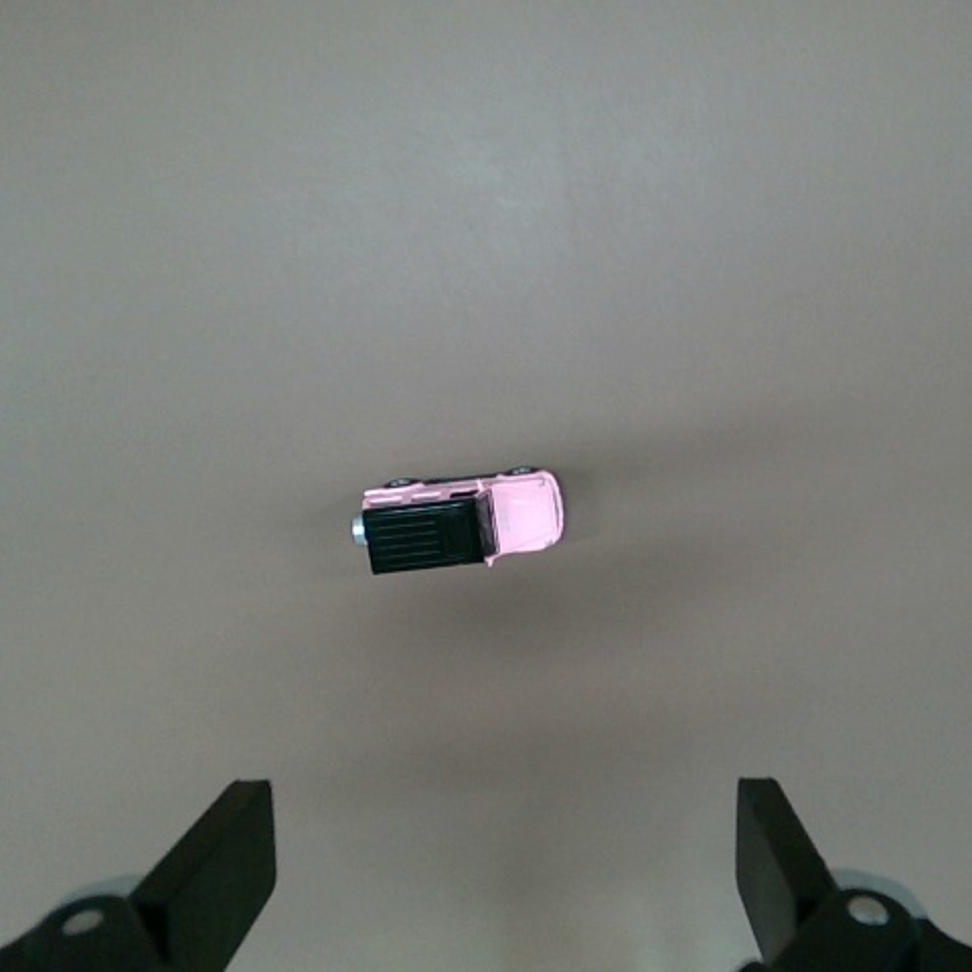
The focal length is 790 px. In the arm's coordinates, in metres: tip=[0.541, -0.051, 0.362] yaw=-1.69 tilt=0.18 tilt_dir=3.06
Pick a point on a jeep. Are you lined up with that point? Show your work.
Jeep: pixel (460, 523)
Going straight down, the gripper lands at: (536, 441)
Offset right in the picture ≈ -0.046 m
Offset up in the picture ≈ -0.039 m
Picture right, in the arm's axes = (cos(yaw), sin(yaw)) = (cos(-1.69), sin(-1.69)) = (-0.119, -0.993)
Picture up, in the arm's axes = (-sin(yaw), cos(yaw)) = (0.993, -0.119)
Move = offset right × picture right + offset up × picture up = -0.046 × (-0.119, -0.993) + (-0.039) × (0.993, -0.119) = (-0.033, 0.050) m
Goal = tip + move = (0.541, -0.051) + (-0.033, 0.050) = (0.508, -0.001) m
Length of the move = √((-0.033)² + 0.050²) = 0.060 m
Lined up (within 0.02 m)? 0.060 ≥ 0.02, so no
